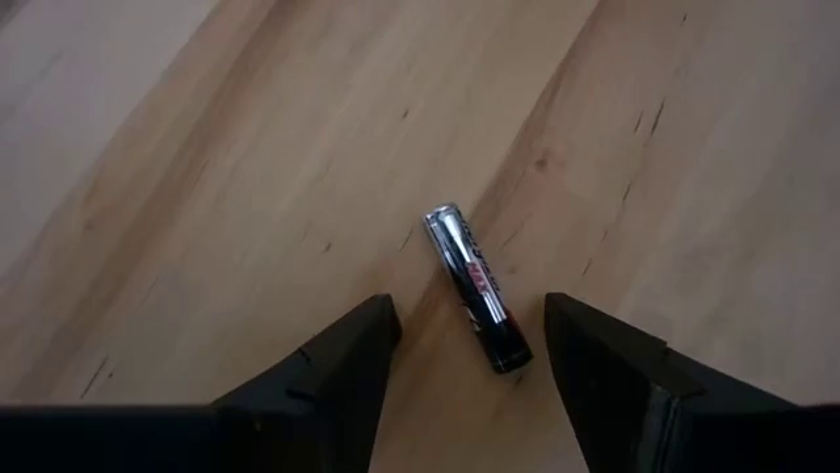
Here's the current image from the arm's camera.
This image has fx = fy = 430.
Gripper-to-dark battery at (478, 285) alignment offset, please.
right by 0.4 centimetres and up by 0.9 centimetres

